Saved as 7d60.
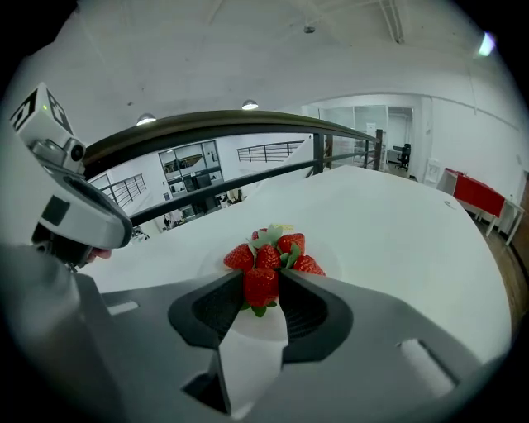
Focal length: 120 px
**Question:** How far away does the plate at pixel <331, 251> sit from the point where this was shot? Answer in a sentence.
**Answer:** Measured from the camera, the plate at pixel <331, 251> is 0.15 m away.

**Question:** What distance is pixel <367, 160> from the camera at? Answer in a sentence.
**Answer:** From the lens, pixel <367, 160> is about 1.40 m away.

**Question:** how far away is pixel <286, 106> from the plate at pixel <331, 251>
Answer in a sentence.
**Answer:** A straight line from the plate at pixel <331, 251> to pixel <286, 106> would be 5.02 m long.

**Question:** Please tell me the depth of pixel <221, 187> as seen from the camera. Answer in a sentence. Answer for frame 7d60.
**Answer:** Along the camera's viewing axis, pixel <221, 187> is 0.41 m out.

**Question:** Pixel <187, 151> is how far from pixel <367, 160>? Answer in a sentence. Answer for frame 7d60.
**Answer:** In the real scene, pixel <367, 160> and pixel <187, 151> are separated by 7.70 m, point to point.

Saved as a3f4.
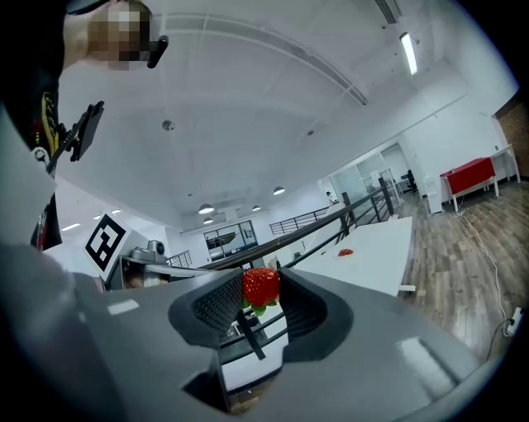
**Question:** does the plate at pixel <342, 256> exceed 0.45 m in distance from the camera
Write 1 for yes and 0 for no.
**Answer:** 1

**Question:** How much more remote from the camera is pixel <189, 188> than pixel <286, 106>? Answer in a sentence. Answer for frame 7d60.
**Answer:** Along the optical axis, pixel <189, 188> is offset behind pixel <286, 106> by 3.22 m.

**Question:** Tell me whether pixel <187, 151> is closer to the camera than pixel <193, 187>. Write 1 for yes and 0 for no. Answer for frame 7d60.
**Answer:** 1

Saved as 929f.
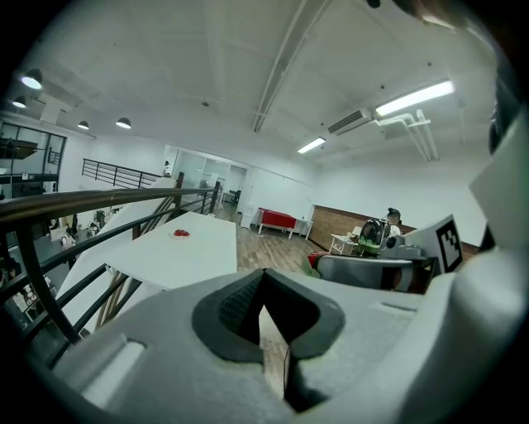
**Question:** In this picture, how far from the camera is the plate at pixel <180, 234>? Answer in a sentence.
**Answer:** The distance between the lens and the plate at pixel <180, 234> is 0.75 m.

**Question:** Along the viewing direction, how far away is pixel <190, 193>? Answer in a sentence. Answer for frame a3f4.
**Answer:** The z-distance from the camera to pixel <190, 193> is 4.87 m.

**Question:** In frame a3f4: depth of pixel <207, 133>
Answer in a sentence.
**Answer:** The camera sees pixel <207, 133> at a depth of 2.63 m.

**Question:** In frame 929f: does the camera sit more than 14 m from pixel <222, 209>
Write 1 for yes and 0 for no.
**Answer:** 0

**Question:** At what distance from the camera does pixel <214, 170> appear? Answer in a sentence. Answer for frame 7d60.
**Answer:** Relative to the camera, pixel <214, 170> sits at a depth of 7.20 m.

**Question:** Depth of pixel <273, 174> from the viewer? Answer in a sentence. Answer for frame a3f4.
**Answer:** The camera is separated from pixel <273, 174> by 5.90 m.

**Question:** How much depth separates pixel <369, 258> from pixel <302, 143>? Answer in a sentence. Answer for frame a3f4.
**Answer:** Seen from the camera, pixel <302, 143> lies further off than pixel <369, 258> by about 3.62 m.

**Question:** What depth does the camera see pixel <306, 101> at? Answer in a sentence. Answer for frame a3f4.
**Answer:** From where the picture was taken, pixel <306, 101> is about 2.44 m away.

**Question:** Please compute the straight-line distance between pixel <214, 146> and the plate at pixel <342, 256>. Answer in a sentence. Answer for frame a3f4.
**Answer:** The vector from pixel <214, 146> to the plate at pixel <342, 256> has a length of 3.67 m.

